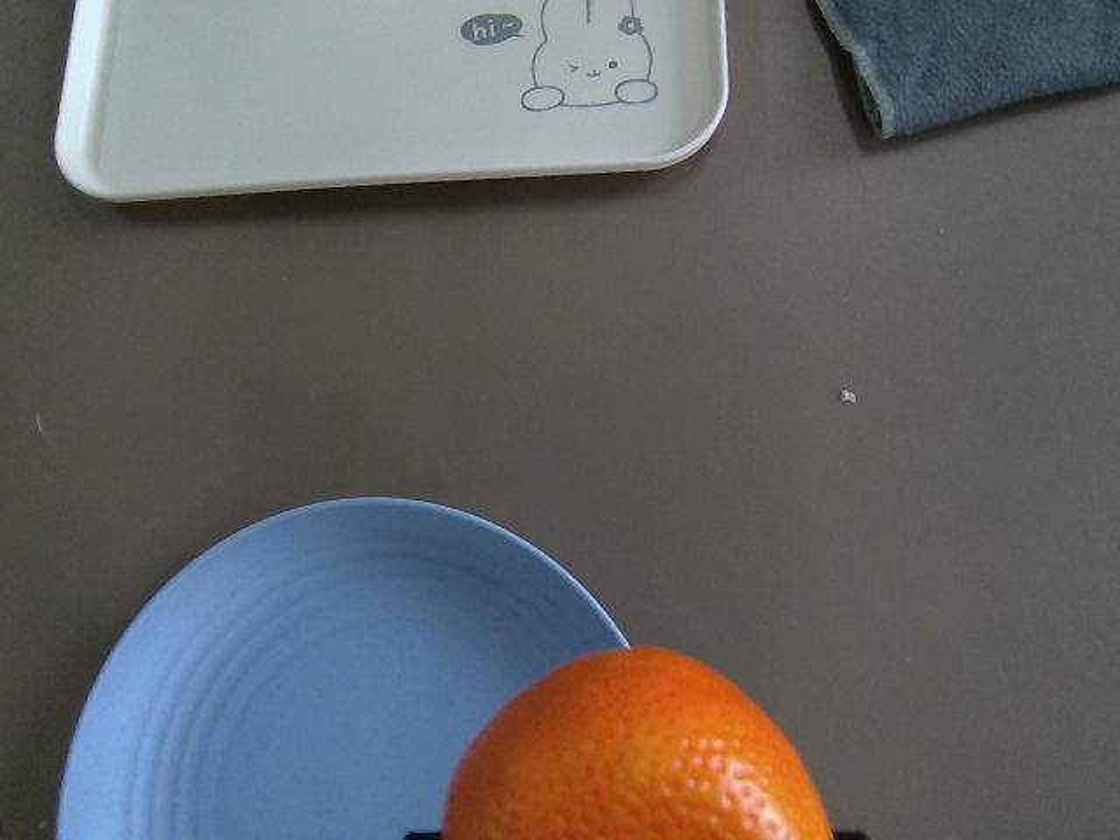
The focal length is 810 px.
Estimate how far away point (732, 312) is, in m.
0.332
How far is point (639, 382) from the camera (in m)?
0.331
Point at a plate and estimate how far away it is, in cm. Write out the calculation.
Location: (200, 97)
Edges: (62, 100), (725, 100)
Size in pixels = 725 − 62 = 663 px
Actual size ≈ 30.9 cm
Distance from the camera = focal length × actual size ÷ size in pixels = 810 × 30.9 ÷ 663 = 37.8 cm
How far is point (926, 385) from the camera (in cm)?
31.6
